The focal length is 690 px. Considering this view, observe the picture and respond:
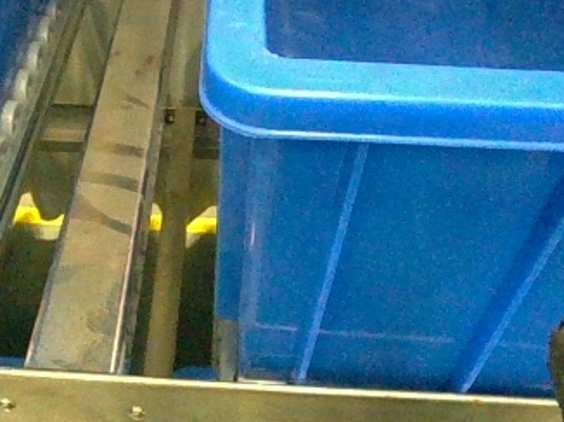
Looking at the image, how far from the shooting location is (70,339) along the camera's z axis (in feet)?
0.959

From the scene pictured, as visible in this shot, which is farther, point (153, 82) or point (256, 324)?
point (153, 82)

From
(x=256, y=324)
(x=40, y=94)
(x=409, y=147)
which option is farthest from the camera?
(x=40, y=94)

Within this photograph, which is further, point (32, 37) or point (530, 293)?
point (32, 37)

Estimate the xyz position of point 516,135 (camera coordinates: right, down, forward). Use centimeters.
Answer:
(6.0, -2.0, 18.5)

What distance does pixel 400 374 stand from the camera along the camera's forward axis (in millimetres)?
302

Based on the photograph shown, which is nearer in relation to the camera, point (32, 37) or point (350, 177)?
point (350, 177)

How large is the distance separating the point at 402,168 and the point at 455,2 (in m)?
0.418

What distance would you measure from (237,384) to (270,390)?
0.043 feet

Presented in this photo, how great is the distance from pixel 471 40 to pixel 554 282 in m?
0.331

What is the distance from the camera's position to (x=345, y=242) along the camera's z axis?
230mm

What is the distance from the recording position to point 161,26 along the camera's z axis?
1.582 feet

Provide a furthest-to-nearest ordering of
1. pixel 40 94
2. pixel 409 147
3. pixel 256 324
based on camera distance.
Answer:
pixel 40 94, pixel 256 324, pixel 409 147

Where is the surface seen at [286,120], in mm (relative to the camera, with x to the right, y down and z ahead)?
(1, -24, 180)

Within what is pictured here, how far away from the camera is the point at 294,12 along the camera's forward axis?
543 millimetres

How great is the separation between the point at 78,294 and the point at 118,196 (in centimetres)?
6.8

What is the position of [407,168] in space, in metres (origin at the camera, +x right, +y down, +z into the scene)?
(0.035, -0.012, 0.203)

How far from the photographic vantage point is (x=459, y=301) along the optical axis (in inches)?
10.16

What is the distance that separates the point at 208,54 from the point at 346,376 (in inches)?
6.77

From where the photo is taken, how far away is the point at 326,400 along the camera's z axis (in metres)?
0.277

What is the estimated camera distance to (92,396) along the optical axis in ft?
0.902

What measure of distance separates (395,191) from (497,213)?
0.110 ft

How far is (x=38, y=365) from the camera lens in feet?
0.922
